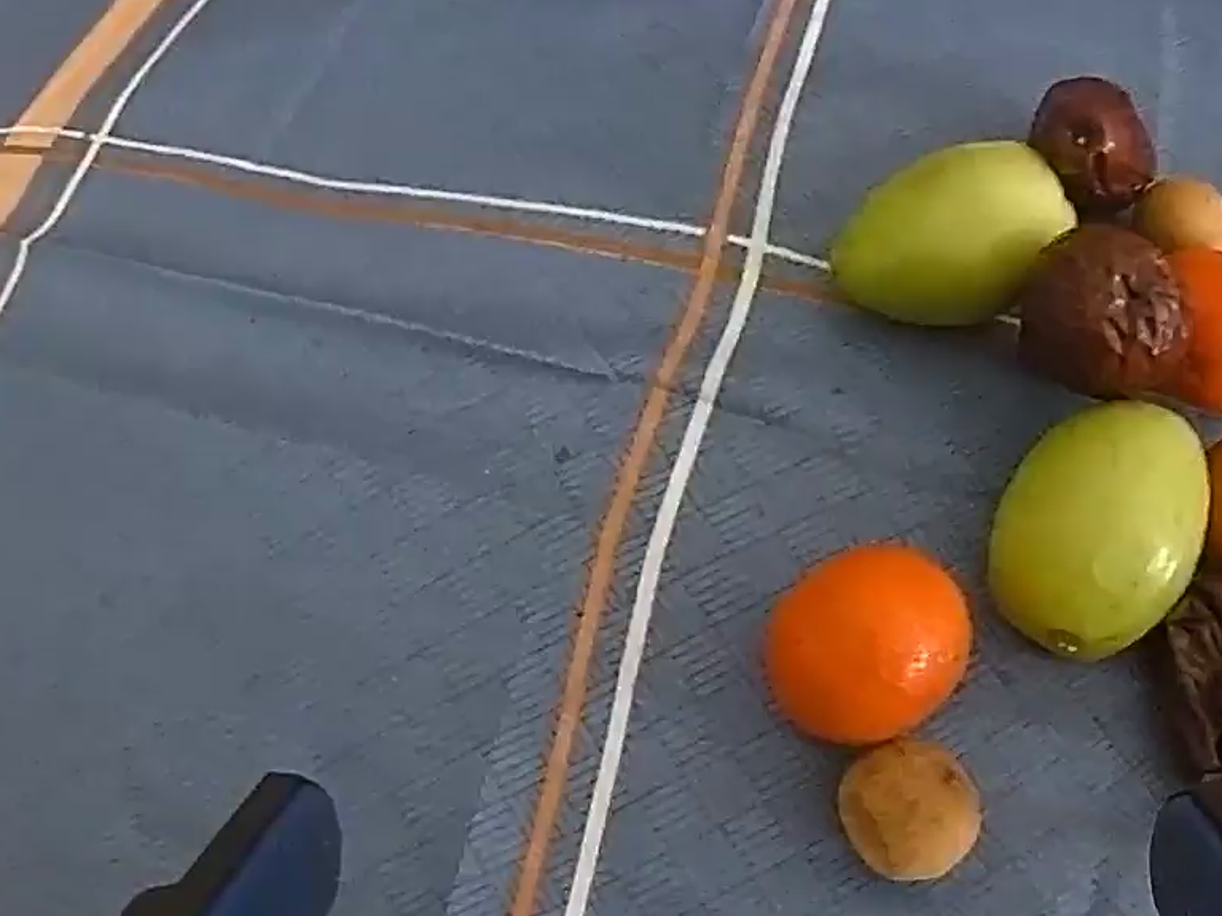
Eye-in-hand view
Report the depth value at the small brown fruit located at 910,808.
156 mm.
Looking at the orange located at 865,642, how wide is it?
37 mm.
Camera distance of the orange located at 865,642?
158 mm.
